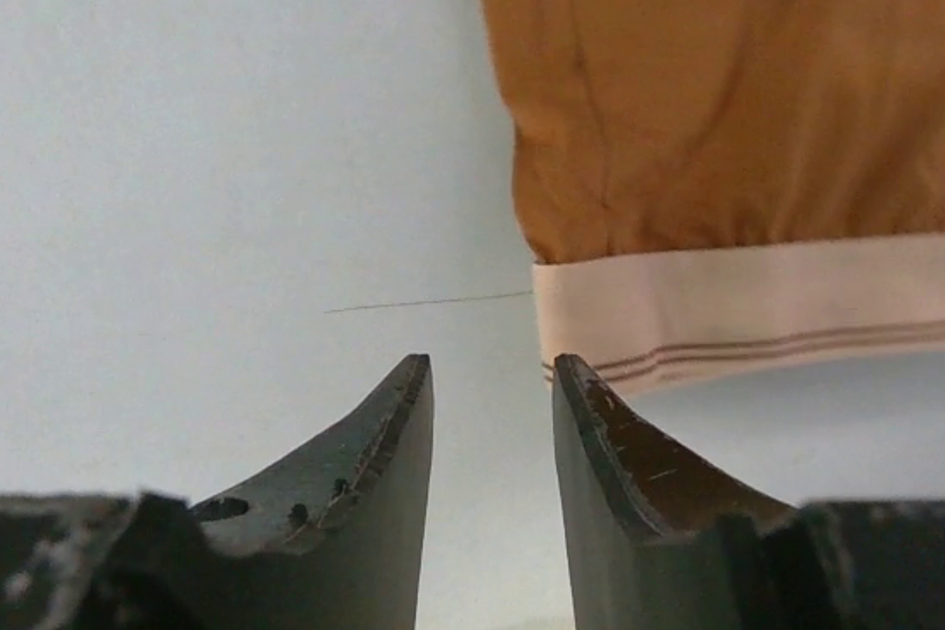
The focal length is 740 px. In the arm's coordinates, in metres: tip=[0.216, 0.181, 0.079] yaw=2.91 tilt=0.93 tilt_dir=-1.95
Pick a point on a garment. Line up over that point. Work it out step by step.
Garment: pixel (757, 21)
Spot straight below the gripper: (449, 351)
Error right in the picture ≈ 0.092 m
Error up in the picture ≈ 0.100 m
Picture right, in the arm's axes = (cos(yaw), sin(yaw)) = (cos(2.91), sin(2.91)) = (-0.973, 0.230)
Picture up, in the arm's axes = (-sin(yaw), cos(yaw)) = (-0.230, -0.973)
Move = error right * picture right + error up * picture up = 0.092 * (-0.973, 0.230) + 0.100 * (-0.230, -0.973) = (-0.113, -0.076) m
Goal = tip + move = (0.216, 0.181) + (-0.113, -0.076) = (0.103, 0.105) m
Distance to move = sqrt((-0.113)^2 + (-0.076)^2) = 0.136 m
Lined up before the move (within 0.02 m)? 0.136 >= 0.02, so no
